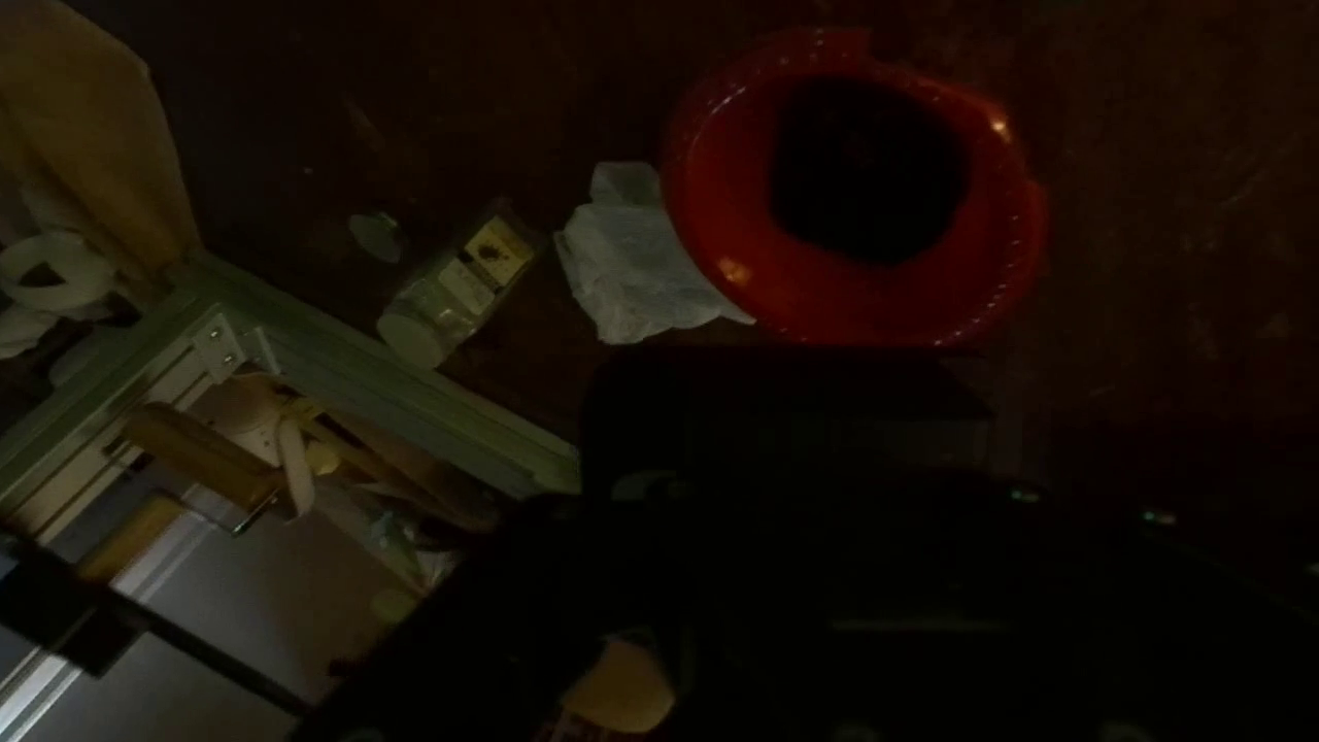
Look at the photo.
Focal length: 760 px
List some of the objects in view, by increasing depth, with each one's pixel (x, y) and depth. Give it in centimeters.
red plastic bowl: [720, 137], 31.4 cm
black object: [861, 170], 32.0 cm
clear plastic bottle: [453, 295], 40.7 cm
white crumpled tissue: [621, 256], 42.2 cm
black object: [43, 600], 51.8 cm
wooden handle: [121, 549], 54.3 cm
brown paper bag: [83, 126], 56.7 cm
wooden handle: [196, 451], 58.5 cm
white tape roll: [87, 275], 68.5 cm

